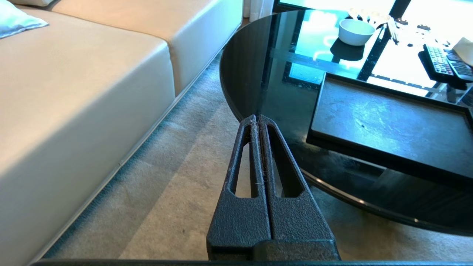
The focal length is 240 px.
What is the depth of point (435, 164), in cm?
47.7
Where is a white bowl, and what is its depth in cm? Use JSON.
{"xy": [355, 30], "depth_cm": 85.3}
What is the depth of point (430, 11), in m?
1.863
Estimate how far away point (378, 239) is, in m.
0.819
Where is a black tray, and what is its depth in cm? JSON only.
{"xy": [403, 130], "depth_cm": 53.4}
